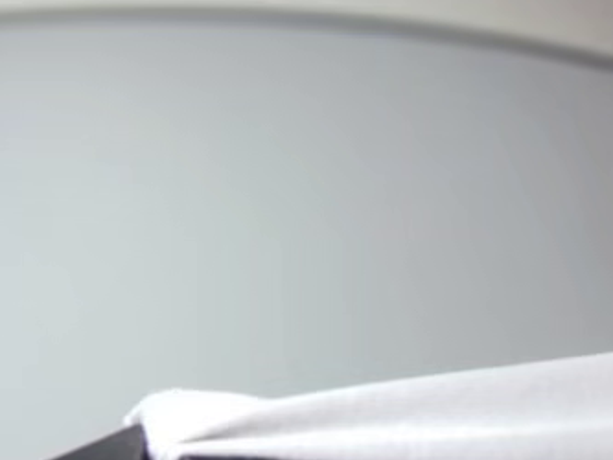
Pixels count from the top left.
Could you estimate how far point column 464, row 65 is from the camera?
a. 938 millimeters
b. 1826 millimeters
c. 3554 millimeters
a
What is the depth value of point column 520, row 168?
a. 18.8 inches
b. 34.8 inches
b
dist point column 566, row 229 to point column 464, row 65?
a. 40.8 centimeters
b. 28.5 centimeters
b
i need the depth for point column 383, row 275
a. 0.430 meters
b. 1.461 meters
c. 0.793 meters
c
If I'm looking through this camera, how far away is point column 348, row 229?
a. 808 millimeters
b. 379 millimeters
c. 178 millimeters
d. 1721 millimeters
a
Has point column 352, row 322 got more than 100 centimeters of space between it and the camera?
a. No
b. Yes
a
